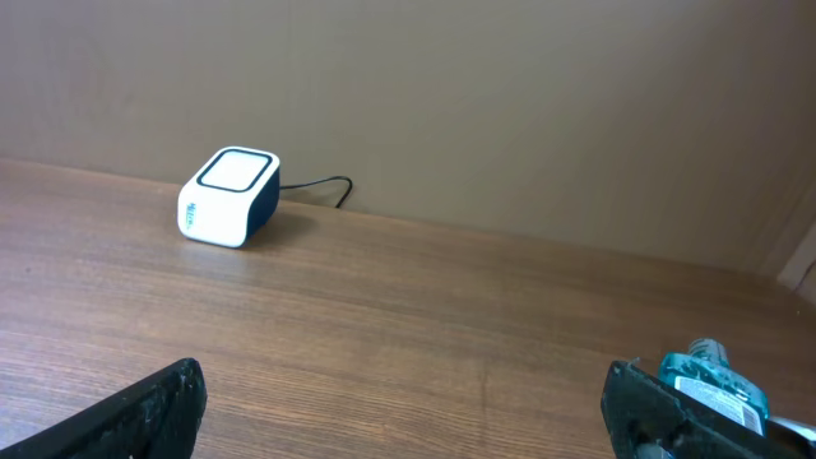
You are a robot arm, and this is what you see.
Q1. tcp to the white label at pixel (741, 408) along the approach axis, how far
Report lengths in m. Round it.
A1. about 0.16 meters

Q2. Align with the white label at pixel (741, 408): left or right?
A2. right

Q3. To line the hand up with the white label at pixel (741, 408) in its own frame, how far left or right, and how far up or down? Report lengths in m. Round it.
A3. right by 0.26 meters / down by 0.19 meters

